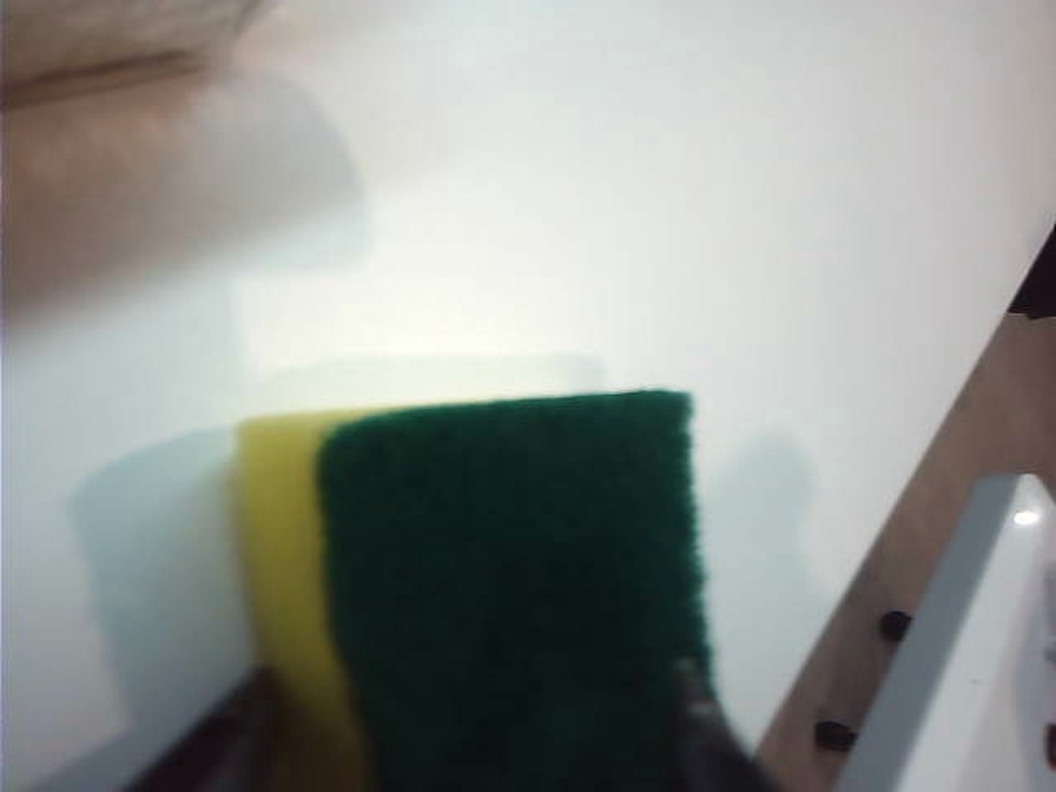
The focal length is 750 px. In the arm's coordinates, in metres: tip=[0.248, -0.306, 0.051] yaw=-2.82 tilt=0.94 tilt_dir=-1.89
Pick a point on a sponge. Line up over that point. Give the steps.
Sponge: pixel (512, 551)
Where the gripper would land: (453, 693)
Gap right in the picture ≈ 0.006 m
Gap up in the picture ≈ 0.018 m
Picture right, in the arm's axes = (cos(yaw), sin(yaw)) = (cos(-2.82), sin(-2.82)) = (-0.949, -0.316)
Picture up, in the arm's axes = (-sin(yaw), cos(yaw)) = (0.316, -0.949)
Move = gap right × picture right + gap up × picture up = 0.006 × (-0.949, -0.316) + 0.018 × (0.316, -0.949) = (0.000, -0.019) m
Target = tip + move = (0.248, -0.306) + (0.000, -0.019) = (0.248, -0.325) m
Length of the move = √(0.000² + (-0.019)²) = 0.019 m
Lined up before moving (within 0.02 m)? 0.019 < 0.02, so yes
